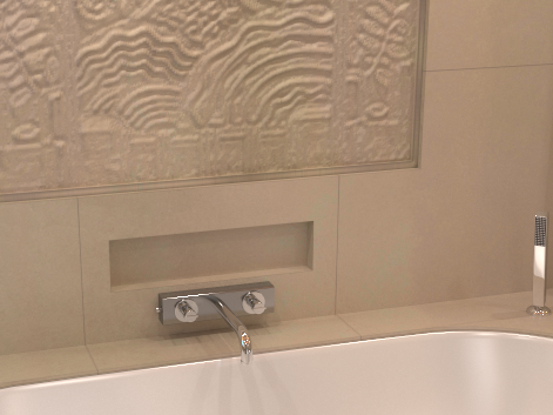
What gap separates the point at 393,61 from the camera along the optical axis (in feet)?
8.36

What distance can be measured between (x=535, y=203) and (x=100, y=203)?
45.2 inches

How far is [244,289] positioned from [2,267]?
574 mm

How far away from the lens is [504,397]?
2.56 m

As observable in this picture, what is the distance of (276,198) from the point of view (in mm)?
2504

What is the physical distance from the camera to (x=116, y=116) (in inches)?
92.4

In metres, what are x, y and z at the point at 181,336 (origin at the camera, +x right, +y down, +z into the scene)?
(-0.23, 0.31, 2.49)

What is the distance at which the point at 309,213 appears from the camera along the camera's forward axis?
8.35 feet

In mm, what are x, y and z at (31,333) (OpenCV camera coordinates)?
(-569, 291, 2374)

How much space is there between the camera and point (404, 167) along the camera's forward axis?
103 inches

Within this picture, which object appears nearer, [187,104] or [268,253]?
[187,104]

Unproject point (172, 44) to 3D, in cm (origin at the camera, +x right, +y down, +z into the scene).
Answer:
(-24, -37, 235)

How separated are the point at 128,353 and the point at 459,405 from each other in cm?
82

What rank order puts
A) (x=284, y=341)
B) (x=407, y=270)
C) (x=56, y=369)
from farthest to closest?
(x=407, y=270) > (x=284, y=341) > (x=56, y=369)

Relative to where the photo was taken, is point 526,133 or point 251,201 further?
point 526,133

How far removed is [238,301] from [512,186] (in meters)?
0.78

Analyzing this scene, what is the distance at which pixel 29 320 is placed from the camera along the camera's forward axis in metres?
2.37

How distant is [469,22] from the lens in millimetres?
2563

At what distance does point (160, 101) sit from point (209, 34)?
19 centimetres

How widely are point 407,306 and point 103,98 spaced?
959 mm

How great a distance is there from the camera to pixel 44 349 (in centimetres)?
240

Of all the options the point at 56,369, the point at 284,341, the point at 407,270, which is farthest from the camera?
the point at 407,270
